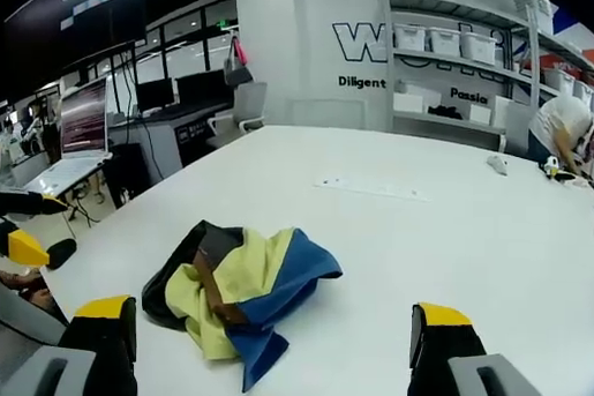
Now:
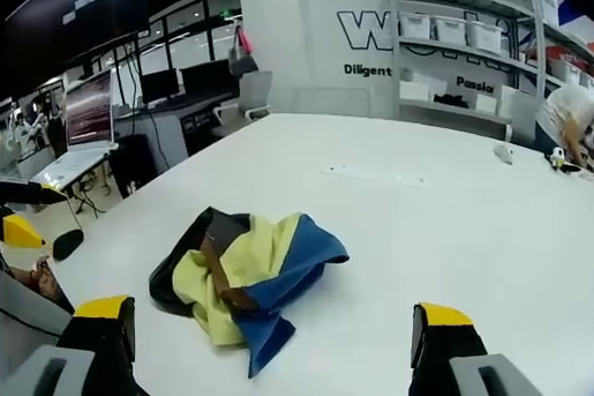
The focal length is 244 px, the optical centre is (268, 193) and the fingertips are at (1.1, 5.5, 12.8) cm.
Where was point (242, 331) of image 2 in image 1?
[236, 346]
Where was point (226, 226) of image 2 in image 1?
[219, 240]
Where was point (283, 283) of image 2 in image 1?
[276, 299]
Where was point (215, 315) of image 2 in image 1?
[208, 330]
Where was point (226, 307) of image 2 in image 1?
[219, 322]
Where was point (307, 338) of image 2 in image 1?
[300, 353]
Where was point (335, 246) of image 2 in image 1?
[328, 261]
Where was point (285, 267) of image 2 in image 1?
[278, 282]
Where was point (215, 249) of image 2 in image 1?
[207, 264]
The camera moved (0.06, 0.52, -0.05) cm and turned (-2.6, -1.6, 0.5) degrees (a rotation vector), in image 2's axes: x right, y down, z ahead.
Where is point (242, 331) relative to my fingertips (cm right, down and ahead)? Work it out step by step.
Match in image 1: (236, 346)
Lens distortion: too large to triangulate
Depth by eye ≈ 22.5 cm
Right of the camera ≈ -2.7 cm
Down from the camera ≈ 14.5 cm
Offset = (right, down, depth) - fingertips = (-2.7, 14.5, 22.5) - (1.1, 5.5, 12.8) = (-3.8, 9.0, 9.7) cm
Would the fingertips close on that exact spot? no
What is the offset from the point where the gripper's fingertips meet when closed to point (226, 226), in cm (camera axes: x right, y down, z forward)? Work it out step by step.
Match in image 1: (219, 240)
Lens distortion: small
Corrected for the turn = (219, 240) rotated by (2.6, 1.6, -0.5) degrees = (227, 229)
Parallax in y = 229 - 226 = 3 px, too small to triangulate
Depth by eye ≈ 36.9 cm
Right of the camera ≈ -6.5 cm
Down from the camera ≈ 5.1 cm
Offset = (right, down, depth) - fingertips = (-6.5, 5.1, 36.9) - (1.1, 5.5, 12.8) = (-7.6, -0.4, 24.1) cm
Would the fingertips close on that exact spot? no
